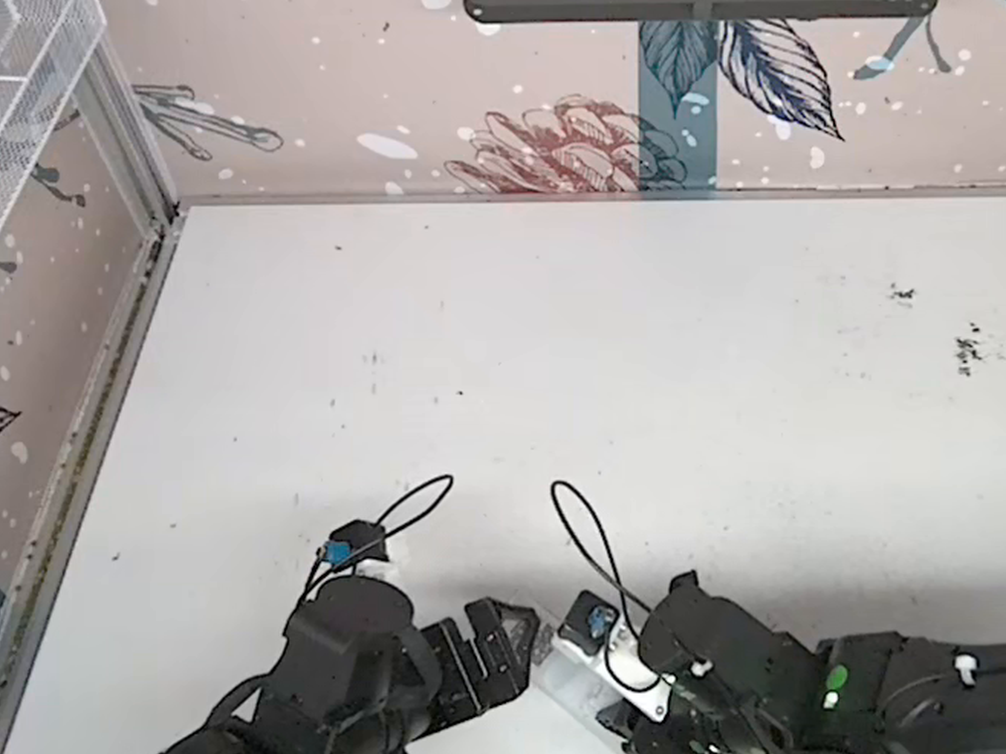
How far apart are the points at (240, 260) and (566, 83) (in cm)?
41.1
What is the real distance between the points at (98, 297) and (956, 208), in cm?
95.9
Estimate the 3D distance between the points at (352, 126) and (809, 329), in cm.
54.9
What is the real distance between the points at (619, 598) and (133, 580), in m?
0.487
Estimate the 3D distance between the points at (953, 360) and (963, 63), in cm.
31.9
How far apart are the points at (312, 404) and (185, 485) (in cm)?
13.6
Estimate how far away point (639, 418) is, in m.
1.058
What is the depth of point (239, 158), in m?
1.259
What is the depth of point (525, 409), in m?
1.077
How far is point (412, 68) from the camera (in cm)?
117.7
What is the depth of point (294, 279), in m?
1.194
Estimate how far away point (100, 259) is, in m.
1.211
